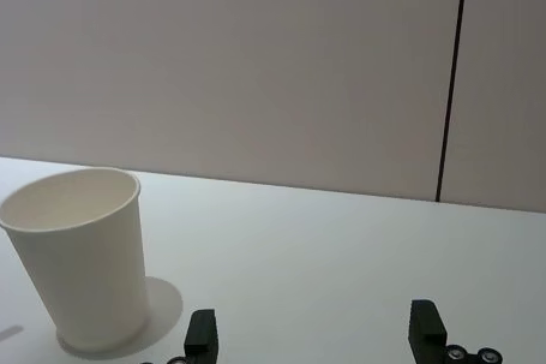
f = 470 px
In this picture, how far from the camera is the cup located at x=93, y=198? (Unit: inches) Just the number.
13.6
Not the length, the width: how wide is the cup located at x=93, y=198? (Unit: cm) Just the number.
7.4
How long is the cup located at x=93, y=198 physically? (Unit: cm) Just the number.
12.8
